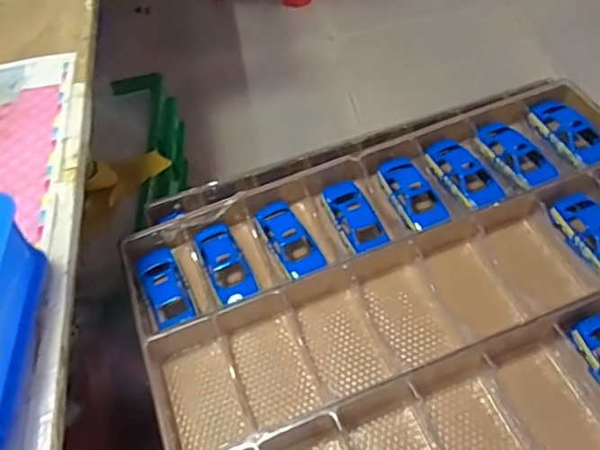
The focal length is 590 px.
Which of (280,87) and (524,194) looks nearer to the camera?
(524,194)

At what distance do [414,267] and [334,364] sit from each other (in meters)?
0.146

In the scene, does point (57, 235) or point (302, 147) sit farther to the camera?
point (302, 147)

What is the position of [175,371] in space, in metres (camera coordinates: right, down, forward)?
(-0.136, 0.160, 0.643)

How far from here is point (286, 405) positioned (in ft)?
2.047

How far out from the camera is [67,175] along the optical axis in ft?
1.938

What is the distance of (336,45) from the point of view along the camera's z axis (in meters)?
1.954

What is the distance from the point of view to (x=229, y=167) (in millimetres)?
1541

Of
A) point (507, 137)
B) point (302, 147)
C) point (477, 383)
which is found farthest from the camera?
point (302, 147)

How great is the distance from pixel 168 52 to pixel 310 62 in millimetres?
482

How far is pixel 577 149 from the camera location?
793mm

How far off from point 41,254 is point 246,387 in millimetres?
259

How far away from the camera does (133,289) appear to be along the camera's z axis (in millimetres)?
683

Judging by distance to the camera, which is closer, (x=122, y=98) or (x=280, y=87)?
(x=122, y=98)

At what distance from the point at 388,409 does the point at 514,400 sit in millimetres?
131

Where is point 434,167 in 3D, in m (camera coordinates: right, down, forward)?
(0.176, -0.074, 0.763)

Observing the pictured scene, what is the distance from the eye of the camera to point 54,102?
67.0 cm

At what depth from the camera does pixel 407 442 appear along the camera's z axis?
23.04 inches

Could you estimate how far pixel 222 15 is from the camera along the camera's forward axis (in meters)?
2.068

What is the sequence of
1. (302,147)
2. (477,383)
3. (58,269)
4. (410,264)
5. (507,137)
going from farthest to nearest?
(302,147) → (507,137) → (410,264) → (477,383) → (58,269)

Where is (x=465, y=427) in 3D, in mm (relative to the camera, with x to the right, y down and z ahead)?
(167, 204, 593)

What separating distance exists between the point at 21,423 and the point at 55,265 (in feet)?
0.463

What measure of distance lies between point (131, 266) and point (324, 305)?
243 millimetres
